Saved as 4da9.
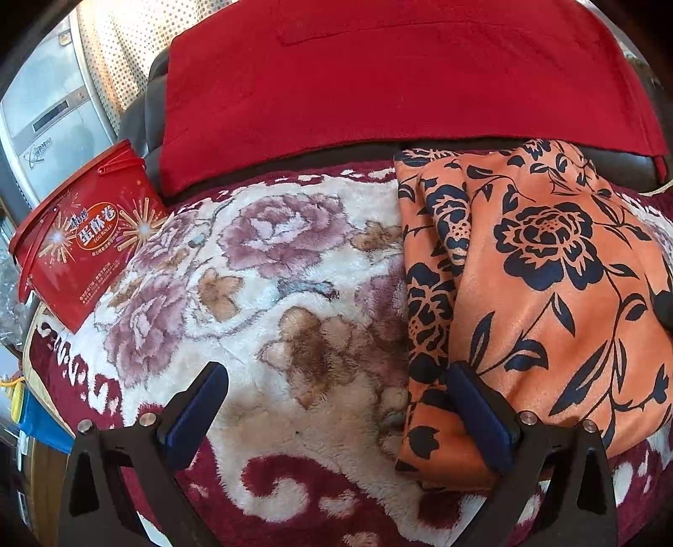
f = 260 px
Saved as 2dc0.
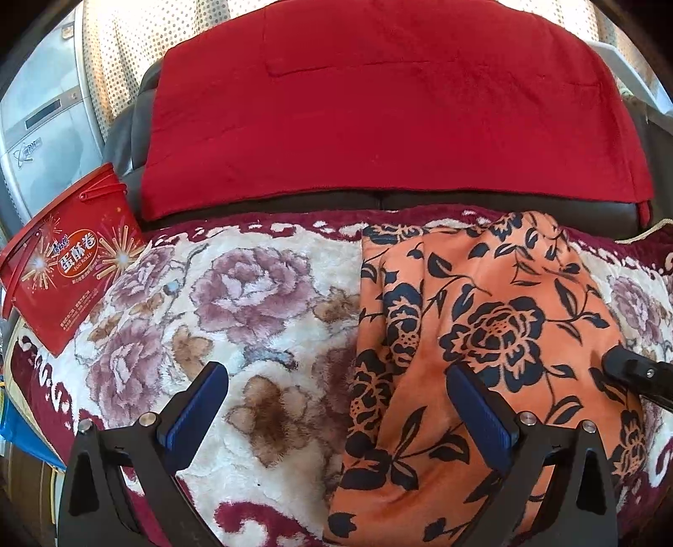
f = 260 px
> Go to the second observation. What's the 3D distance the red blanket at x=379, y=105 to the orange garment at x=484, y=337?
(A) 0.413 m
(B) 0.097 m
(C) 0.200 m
A
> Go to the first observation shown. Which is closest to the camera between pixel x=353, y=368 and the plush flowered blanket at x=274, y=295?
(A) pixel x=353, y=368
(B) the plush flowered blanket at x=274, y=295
A
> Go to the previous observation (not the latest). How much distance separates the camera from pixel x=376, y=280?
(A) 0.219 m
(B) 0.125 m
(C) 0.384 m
A
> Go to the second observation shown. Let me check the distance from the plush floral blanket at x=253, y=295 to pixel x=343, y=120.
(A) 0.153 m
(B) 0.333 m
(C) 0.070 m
B
